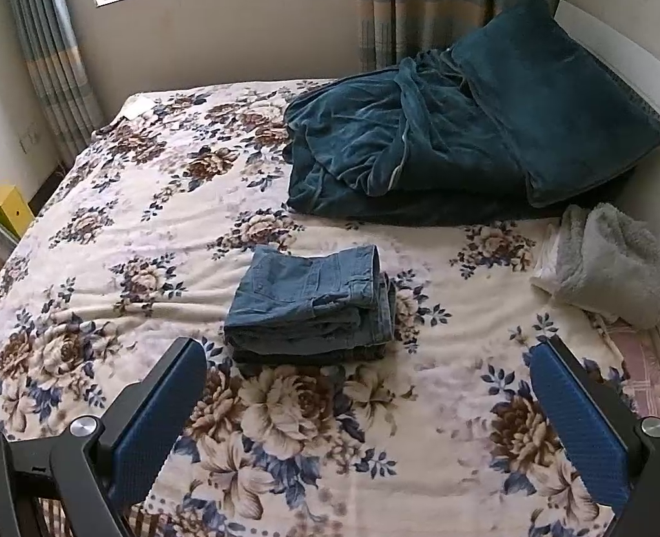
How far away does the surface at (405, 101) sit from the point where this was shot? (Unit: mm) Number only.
1160
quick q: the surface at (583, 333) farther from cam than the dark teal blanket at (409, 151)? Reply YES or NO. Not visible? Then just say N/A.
NO.
